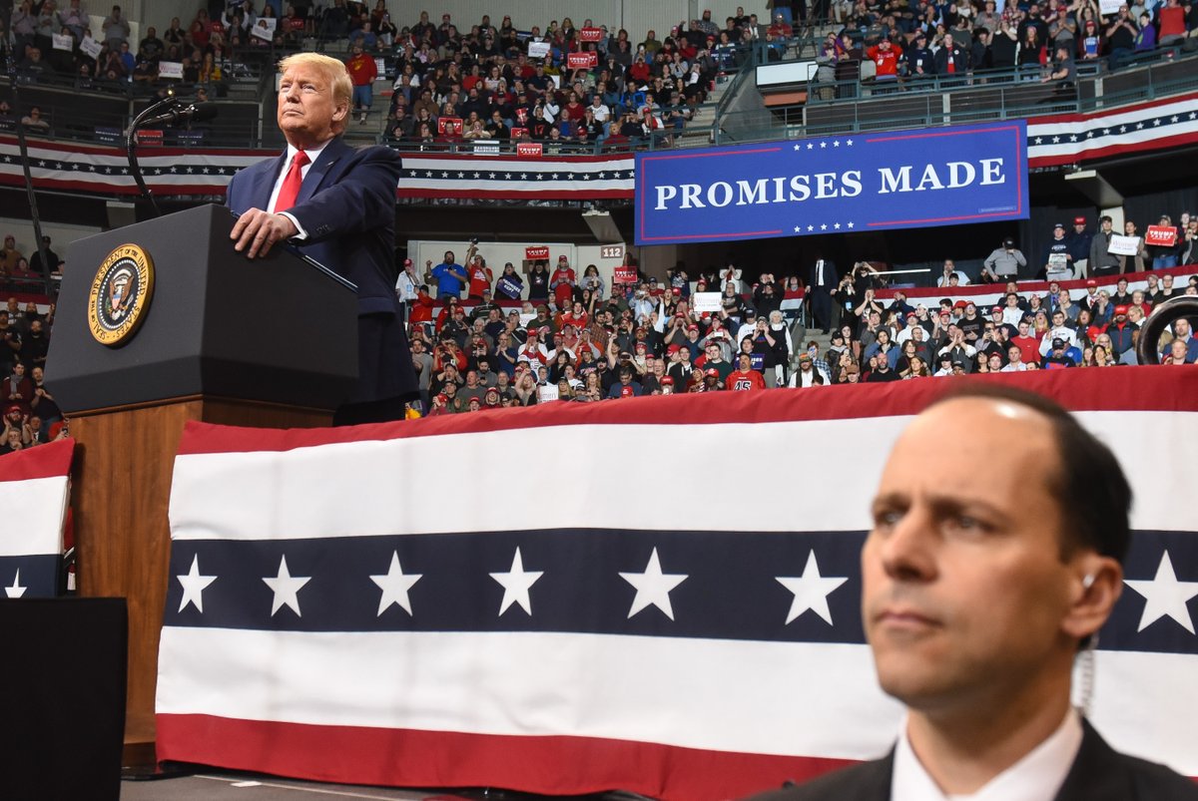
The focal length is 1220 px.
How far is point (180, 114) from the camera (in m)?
3.156
